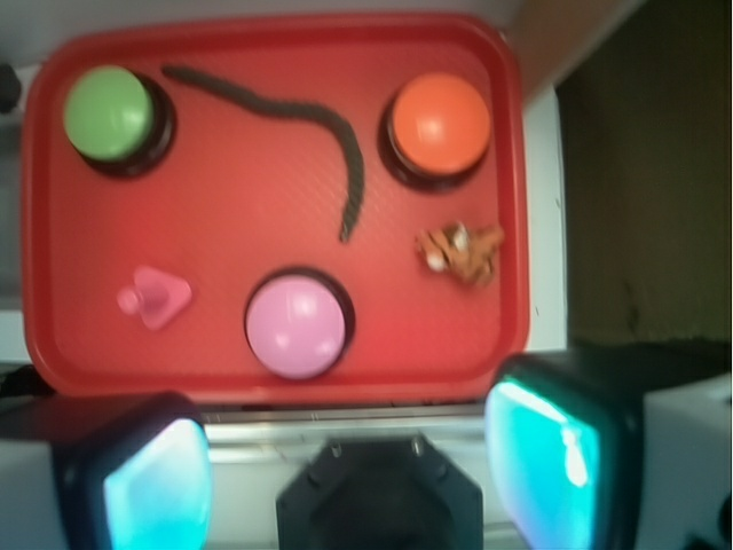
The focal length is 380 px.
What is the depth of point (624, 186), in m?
0.258
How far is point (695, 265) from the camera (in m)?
0.214
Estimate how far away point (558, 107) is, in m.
0.304
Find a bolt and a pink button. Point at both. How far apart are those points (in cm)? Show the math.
Bolt: pixel (152, 299), depth: about 27.2 cm
Pink button: pixel (294, 324), depth: about 26.1 cm
Gap across the image: about 10.7 cm
Depth gap = 27.2 - 26.1 = 1.1 cm
Straight-line distance = sqrt(gap across the image^2 + depth gap^2) = sqrt(10.7^2 + 1.1^2) = 10.8 cm
